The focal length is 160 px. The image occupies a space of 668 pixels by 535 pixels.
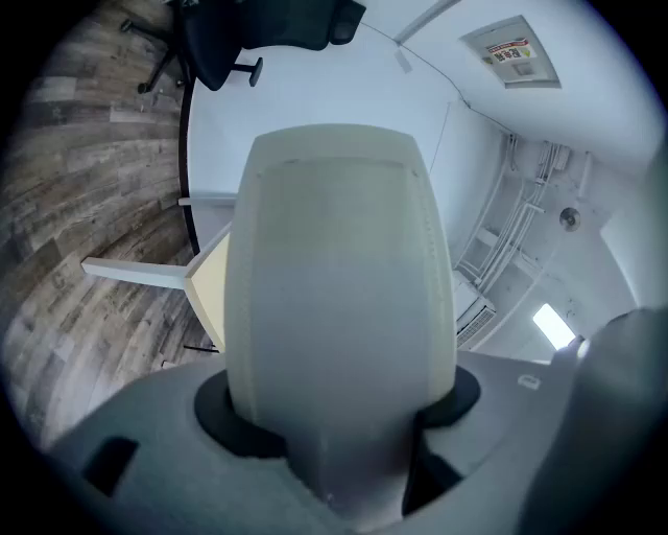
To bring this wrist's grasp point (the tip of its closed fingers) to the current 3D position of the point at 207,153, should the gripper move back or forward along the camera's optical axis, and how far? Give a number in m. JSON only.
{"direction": "forward", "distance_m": 0.758}

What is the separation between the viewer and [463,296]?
1566 mm

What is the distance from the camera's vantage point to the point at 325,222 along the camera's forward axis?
0.063 metres

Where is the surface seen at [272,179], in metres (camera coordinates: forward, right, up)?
(0.066, -0.031, 0.040)

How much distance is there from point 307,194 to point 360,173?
2.7 cm

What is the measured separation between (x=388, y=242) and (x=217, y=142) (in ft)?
5.067

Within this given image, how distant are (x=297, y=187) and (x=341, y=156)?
27 millimetres

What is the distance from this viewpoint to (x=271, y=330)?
0.183 ft

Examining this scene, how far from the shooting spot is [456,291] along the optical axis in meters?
1.649

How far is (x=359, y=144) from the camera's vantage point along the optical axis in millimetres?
70

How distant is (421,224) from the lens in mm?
65

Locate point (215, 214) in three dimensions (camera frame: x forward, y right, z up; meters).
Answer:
(1.144, -1.076, 0.433)

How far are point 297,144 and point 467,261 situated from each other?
2566 millimetres

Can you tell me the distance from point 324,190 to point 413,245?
4.6cm

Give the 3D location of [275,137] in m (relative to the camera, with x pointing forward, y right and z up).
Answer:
(0.070, -0.035, 0.070)

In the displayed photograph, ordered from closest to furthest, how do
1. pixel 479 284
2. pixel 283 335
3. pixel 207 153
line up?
pixel 283 335 < pixel 207 153 < pixel 479 284

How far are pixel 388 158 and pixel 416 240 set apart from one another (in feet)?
0.147

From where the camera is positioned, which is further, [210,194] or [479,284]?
[479,284]

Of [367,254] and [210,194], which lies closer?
[367,254]

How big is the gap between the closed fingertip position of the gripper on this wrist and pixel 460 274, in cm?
245.4

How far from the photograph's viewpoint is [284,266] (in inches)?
2.37

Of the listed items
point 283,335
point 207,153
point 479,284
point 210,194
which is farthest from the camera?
point 479,284

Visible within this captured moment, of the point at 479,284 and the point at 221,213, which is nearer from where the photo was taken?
the point at 221,213

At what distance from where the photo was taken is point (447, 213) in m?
1.566

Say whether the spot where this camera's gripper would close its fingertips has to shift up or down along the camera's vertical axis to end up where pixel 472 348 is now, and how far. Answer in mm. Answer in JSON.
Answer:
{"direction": "down", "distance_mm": 1006}

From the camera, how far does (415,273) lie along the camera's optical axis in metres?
0.061

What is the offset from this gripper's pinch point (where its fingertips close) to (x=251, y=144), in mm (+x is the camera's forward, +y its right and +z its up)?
(823, -668, 959)
